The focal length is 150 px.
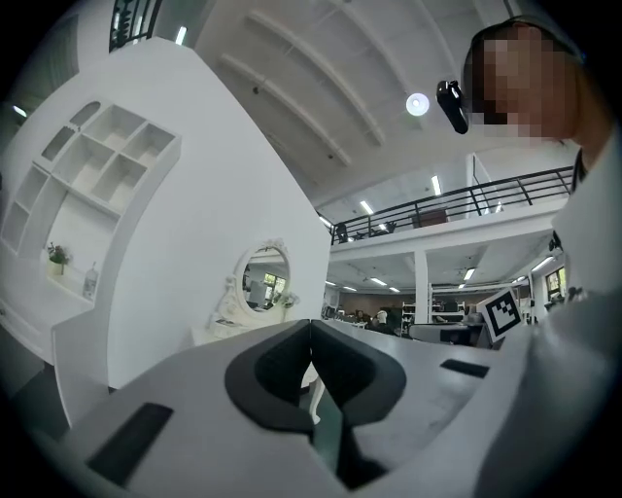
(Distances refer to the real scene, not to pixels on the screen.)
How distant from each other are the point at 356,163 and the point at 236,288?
19.043ft

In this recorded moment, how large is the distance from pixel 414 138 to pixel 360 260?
450.1cm

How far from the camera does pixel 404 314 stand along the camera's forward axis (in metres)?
6.07

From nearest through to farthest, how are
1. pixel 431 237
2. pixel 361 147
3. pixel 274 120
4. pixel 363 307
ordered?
pixel 431 237 < pixel 274 120 < pixel 361 147 < pixel 363 307

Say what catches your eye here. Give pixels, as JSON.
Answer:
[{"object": "mirror", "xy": [264, 276]}]

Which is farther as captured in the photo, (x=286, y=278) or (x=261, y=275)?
(x=286, y=278)

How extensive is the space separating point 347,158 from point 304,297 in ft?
17.65

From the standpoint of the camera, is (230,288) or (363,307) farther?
(363,307)

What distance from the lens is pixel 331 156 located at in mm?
4735

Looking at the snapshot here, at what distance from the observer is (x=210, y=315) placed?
0.92 meters

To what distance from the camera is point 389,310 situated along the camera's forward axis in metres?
6.49

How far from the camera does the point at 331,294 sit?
6821 millimetres

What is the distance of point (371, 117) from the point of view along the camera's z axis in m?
3.49

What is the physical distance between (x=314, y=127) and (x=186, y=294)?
5.45 meters

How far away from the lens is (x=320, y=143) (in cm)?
452.7

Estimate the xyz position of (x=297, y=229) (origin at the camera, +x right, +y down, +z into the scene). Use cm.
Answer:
(-12.8, -22.6, 162.7)

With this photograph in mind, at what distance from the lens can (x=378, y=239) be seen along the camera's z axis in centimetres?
350.5

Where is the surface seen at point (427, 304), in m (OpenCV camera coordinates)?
(2.135, 1.011, 2.159)
